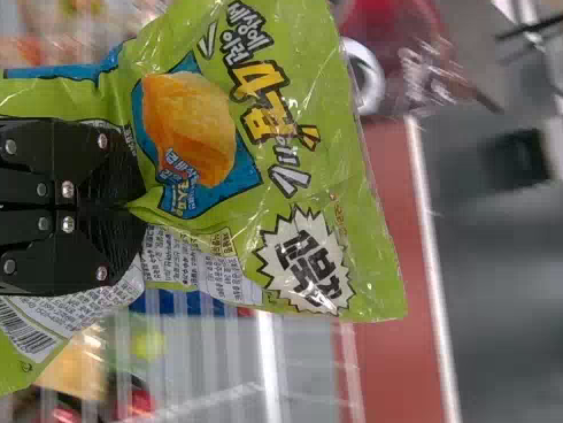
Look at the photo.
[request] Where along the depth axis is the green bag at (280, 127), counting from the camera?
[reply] around 0.130 m
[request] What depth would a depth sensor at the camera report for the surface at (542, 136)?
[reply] around 3.344 m
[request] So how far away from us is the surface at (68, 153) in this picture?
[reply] around 0.127 m
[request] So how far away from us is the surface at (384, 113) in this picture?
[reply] around 0.294 m
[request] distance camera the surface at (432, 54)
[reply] around 0.284 m
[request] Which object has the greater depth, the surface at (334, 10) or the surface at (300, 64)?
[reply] the surface at (334, 10)
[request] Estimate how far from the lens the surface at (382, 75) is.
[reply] around 0.289 m
